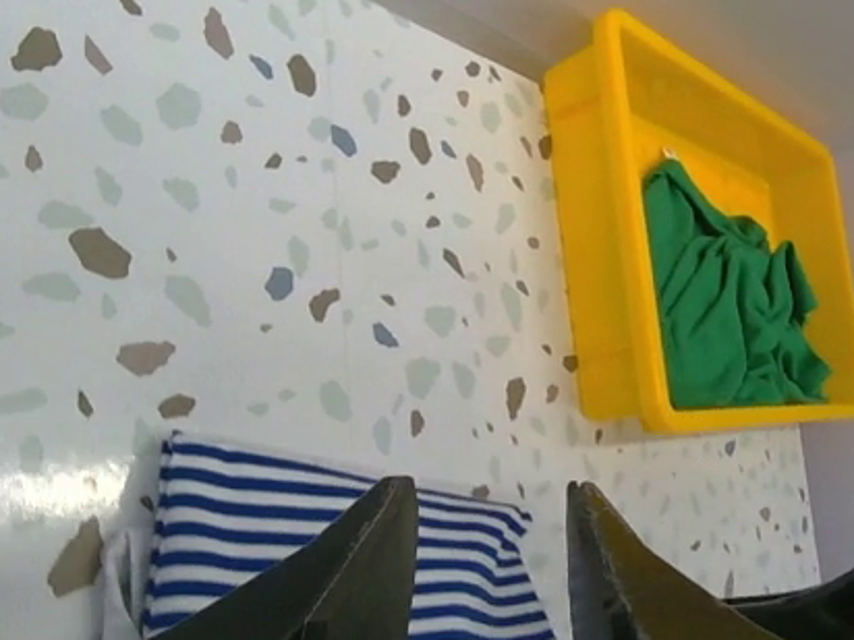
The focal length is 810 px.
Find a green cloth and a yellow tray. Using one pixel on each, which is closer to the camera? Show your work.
Green cloth: at (734, 295), depth ≈ 57.6 cm
Yellow tray: at (753, 154), depth ≈ 69.3 cm
Compare the depths: 57.6 < 69.3
Closer to the camera: green cloth
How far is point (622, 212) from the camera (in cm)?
44.9
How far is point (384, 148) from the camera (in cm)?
38.9
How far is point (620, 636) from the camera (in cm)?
8.0
